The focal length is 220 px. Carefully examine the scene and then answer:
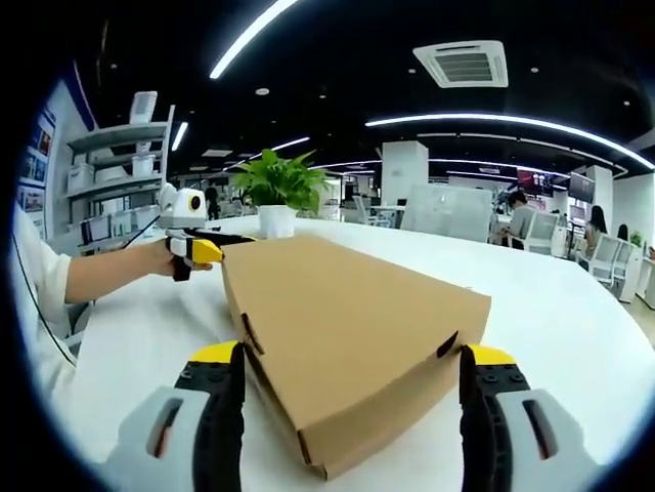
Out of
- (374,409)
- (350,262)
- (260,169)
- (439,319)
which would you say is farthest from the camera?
(260,169)

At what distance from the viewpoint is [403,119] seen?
3.445 metres

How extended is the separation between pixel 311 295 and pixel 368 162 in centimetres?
541.4

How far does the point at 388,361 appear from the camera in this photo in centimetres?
8.4

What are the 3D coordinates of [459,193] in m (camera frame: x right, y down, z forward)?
(0.565, -0.276, 0.933)

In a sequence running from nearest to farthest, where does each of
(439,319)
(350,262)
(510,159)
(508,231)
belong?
(439,319)
(350,262)
(508,231)
(510,159)

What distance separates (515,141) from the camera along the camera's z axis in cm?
337.9

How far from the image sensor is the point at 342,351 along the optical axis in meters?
0.091

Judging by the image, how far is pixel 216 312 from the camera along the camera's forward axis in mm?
278

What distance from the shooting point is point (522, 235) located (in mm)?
1836

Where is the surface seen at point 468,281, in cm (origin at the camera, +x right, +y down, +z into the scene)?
(26.5, 6.9, 40.5)

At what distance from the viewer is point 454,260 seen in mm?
549

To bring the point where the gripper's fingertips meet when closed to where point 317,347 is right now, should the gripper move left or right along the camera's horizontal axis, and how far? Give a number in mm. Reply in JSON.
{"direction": "left", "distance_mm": 24}

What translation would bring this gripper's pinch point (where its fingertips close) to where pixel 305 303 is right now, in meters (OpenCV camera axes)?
(-0.036, -0.020, 0.006)

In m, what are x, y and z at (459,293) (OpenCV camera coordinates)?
(0.086, 0.033, 0.143)

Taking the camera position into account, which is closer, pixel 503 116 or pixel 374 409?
pixel 374 409

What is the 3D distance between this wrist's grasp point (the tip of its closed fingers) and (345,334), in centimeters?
2.9

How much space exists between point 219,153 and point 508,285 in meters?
6.115

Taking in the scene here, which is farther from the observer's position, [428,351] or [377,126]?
[377,126]

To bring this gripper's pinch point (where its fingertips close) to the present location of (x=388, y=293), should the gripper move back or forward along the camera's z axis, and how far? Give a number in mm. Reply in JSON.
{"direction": "forward", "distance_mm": 21}

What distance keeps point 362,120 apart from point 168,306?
4.523 meters

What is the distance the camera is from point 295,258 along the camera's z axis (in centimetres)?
22.5

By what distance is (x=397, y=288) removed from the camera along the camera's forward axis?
156mm

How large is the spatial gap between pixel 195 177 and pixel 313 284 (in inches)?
251.65

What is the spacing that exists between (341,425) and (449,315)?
0.295 ft

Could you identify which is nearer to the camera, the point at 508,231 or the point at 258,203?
the point at 258,203

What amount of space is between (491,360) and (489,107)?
3943mm
